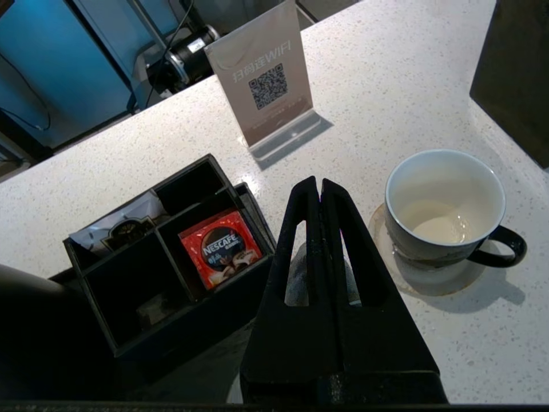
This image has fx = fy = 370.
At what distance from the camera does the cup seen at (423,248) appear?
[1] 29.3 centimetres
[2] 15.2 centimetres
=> [1] 29.3 centimetres
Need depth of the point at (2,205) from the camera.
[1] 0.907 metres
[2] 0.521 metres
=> [2] 0.521 metres
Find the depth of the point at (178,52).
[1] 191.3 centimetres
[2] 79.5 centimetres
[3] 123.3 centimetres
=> [3] 123.3 centimetres
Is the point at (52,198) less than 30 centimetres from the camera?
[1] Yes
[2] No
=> [2] No
